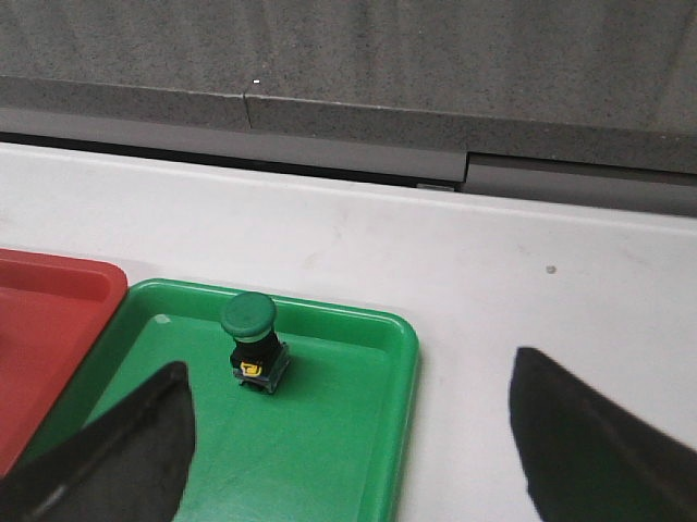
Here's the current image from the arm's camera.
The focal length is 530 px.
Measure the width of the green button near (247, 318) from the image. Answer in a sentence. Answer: To fit around the green button near (247, 318), the fingers should spread 3.6 cm.
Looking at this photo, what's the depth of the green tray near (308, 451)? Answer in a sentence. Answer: The green tray near (308, 451) appears at a camera distance of 37.8 cm.
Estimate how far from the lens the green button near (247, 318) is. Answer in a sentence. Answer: The green button near (247, 318) lies at roughly 36.5 cm from the camera.
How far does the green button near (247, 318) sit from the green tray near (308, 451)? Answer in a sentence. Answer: The vector from the green tray near (308, 451) to the green button near (247, 318) has a length of 10.5 cm.
